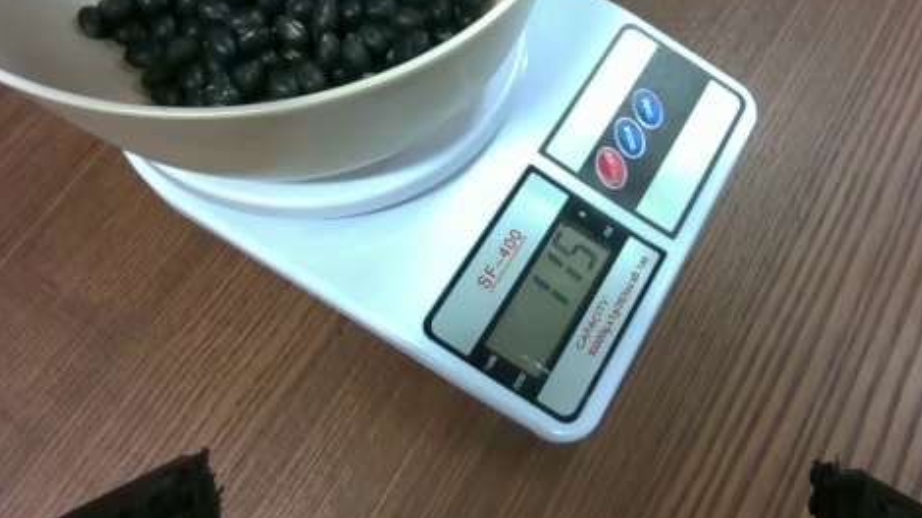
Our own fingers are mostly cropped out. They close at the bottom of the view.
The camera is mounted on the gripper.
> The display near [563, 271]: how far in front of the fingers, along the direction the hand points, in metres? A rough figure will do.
~0.12 metres
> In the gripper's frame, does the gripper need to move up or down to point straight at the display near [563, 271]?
down
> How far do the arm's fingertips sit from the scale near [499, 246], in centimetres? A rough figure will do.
~12 centimetres
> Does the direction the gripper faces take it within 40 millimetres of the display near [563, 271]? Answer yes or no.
yes
